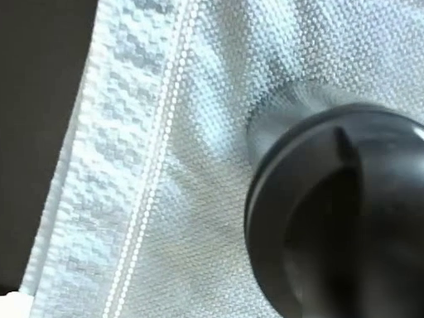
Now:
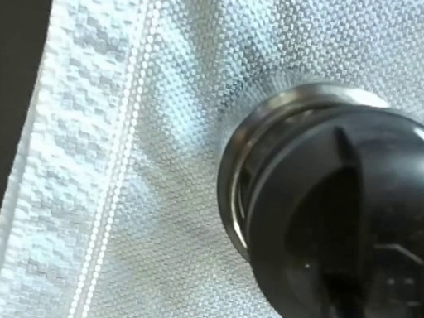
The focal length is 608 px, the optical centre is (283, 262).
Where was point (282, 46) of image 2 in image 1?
[304, 60]
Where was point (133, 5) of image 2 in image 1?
[169, 23]
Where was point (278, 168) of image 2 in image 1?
moved
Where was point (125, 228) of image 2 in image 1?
[159, 227]
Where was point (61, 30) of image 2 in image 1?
[103, 46]
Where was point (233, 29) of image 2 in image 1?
[260, 45]
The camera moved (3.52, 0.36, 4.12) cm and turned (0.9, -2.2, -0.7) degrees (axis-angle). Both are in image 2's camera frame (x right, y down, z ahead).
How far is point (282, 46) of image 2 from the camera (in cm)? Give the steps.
In image 1: (304, 60)
Lens distortion: small
With the camera's turn undone = (304, 60) rotated by (-0.9, 2.2, 0.7) degrees = (330, 71)
Disparity in x = 330 - 282 = 48 px
Pixels from centre = 330 - 283 = 47 px
Depth = (focal length * move right - pixels from centre * move ahead) / disparity = (608 * 3.52 - 47 * 4.12) / 48 = (2140.16 - 193.64) / 48 = 1946.52 / 48 = 40.6 cm
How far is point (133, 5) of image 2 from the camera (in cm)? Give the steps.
In image 1: (169, 23)
Lens distortion: small
With the camera's turn undone = (169, 23) rotated by (-0.9, 2.2, 0.7) degrees = (196, 34)
Disparity in x = 196 - 133 = 63 px
Pixels from centre = 196 - 283 = -87 px
Depth = (focal length * move right - pixels from centre * move ahead) / disparity = (608 * 3.52 - (-87) * 4.12) / 63 = (2140.16 - (-358.44)) / 63 = 2498.6 / 63 = 39.7 cm
